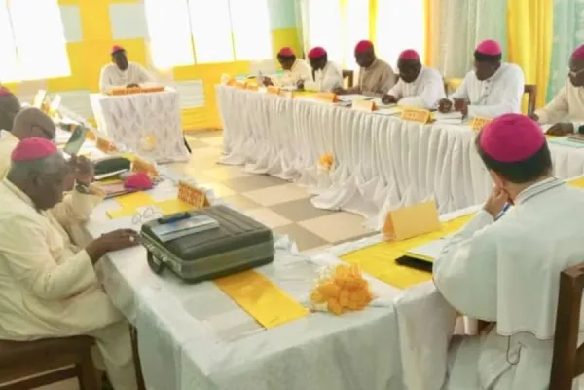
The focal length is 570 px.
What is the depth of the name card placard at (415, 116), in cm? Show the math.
Opposite edges: (401, 112), (431, 118)
Real size ~ 20.4 cm
Size in the image = sqrt((431 - 401)**2 + (118 - 112)**2) = 31 px
Distance from the camera = focal length * real size / size in the image = 570 * 20.4 / 31 = 375.1 cm
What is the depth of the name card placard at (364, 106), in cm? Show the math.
Opposite edges: (351, 104), (376, 106)
Real size ~ 18.7 cm
Size in the image = sqrt((376 - 351)**2 + (106 - 104)**2) = 25 px
Distance from the camera = focal length * real size / size in the image = 570 * 18.7 / 25 = 426.4 cm
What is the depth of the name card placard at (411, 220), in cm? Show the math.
Opposite edges: (382, 228), (438, 213)
Real size ~ 18.9 cm
Size in the image = sqrt((438 - 382)**2 + (228 - 213)**2) = 58 px
Distance from the camera = focal length * real size / size in the image = 570 * 18.9 / 58 = 185.7 cm
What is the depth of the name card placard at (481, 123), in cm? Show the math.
Opposite edges: (473, 129), (485, 118)
Real size ~ 9.9 cm
Size in the image = sqrt((485 - 473)**2 + (129 - 118)**2) = 16 px
Distance from the camera = focal length * real size / size in the image = 570 * 9.9 / 16 = 352.7 cm
